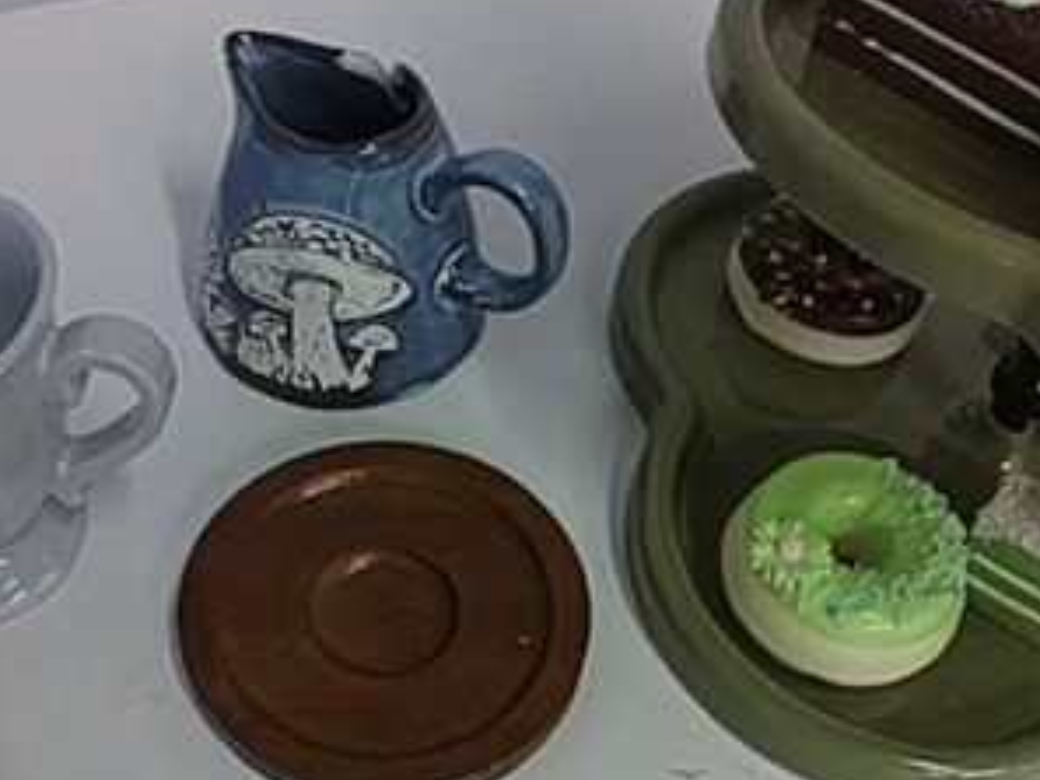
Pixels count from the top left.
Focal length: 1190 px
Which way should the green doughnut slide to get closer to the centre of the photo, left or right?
Left
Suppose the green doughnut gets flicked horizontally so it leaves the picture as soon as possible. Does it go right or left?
Right
